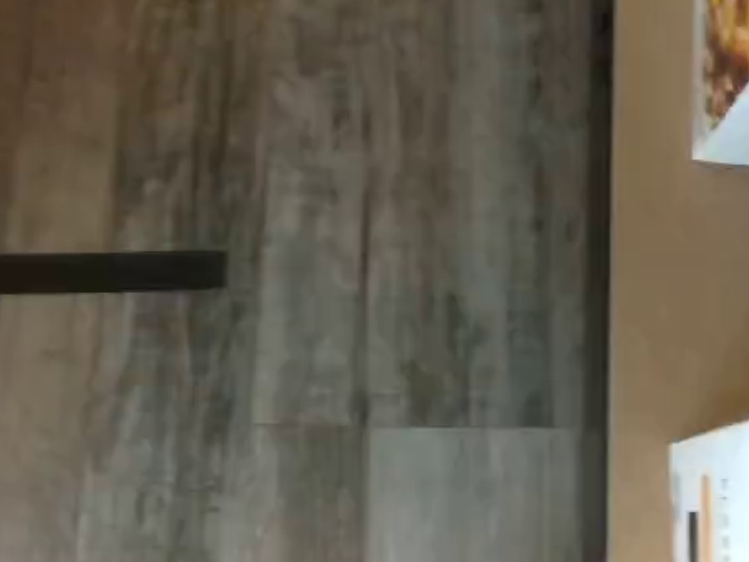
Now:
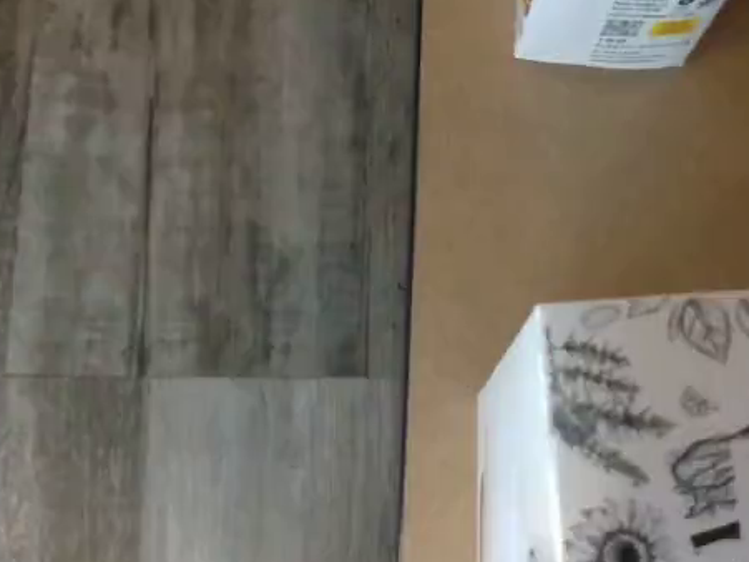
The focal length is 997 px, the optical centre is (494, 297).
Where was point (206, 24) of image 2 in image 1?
[410, 125]
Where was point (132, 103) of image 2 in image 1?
[350, 194]
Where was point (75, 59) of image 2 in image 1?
[303, 157]
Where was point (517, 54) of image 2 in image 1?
[694, 157]
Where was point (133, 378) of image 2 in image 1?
[356, 427]
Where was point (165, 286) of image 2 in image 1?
[380, 349]
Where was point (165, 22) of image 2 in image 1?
[376, 125]
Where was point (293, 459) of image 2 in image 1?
[490, 499]
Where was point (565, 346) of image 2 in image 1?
out of view
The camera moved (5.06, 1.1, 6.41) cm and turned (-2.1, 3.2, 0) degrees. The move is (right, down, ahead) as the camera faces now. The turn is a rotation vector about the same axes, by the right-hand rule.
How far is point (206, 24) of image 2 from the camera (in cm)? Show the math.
Same point in image 1: (410, 125)
Lens distortion: small
Without the rotation = (410, 125) rotated by (2.1, -3.2, 0) degrees = (353, 86)
Parallax in x = 353 - 206 = 147 px
Pixels from centre = 353 - 494 = -141 px
Depth = (focal length * move right - pixels from centre * move ahead) / parallax = (997 * 5.06 - (-141) * 6.41) / 147 = (5044.82 - (-903.81)) / 147 = 5948.63 / 147 = 40.5 cm
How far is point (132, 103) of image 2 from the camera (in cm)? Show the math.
Same point in image 1: (350, 194)
Lens distortion: small
Without the rotation = (350, 194) rotated by (2.1, -3.2, 0) degrees = (292, 156)
Parallax in x = 292 - 132 = 160 px
Pixels from centre = 292 - 494 = -202 px
Depth = (focal length * move right - pixels from centre * move ahead) / parallax = (997 * 5.06 - (-202) * 6.41) / 160 = (5044.82 - (-1294.82)) / 160 = 6339.64 / 160 = 39.6 cm
